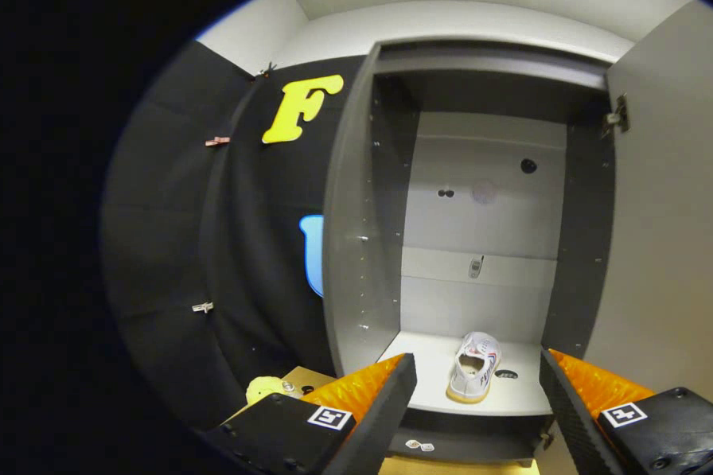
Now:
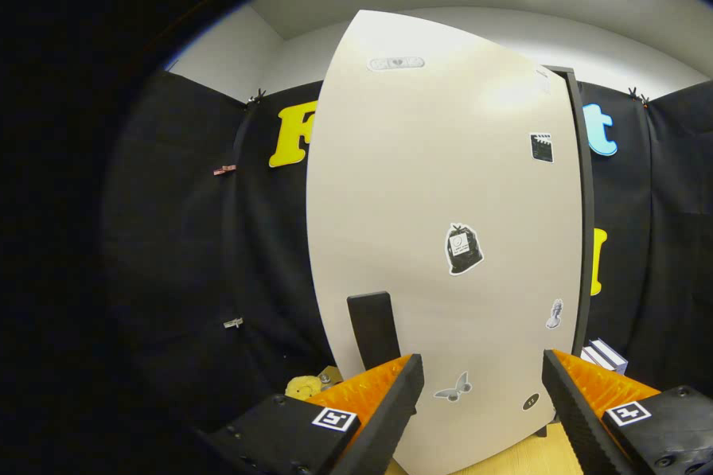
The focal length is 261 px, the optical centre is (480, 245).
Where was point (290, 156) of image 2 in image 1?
[286, 133]
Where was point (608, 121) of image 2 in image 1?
hidden
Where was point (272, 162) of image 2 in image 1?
[266, 138]
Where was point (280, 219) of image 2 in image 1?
[264, 199]
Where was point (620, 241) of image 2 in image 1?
hidden
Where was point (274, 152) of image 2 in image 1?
[270, 127]
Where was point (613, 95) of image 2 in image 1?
hidden
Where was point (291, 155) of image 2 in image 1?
[287, 132]
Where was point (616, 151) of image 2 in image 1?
hidden
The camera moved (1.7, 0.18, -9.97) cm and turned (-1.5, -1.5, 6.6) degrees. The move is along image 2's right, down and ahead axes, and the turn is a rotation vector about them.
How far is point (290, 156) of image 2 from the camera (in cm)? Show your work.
In image 1: (286, 133)
Lens distortion: too large to triangulate
Depth by eye ≈ 71.3 cm
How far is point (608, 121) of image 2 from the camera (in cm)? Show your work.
In image 1: hidden, so can't triangulate
Depth by eye ≈ 98.5 cm
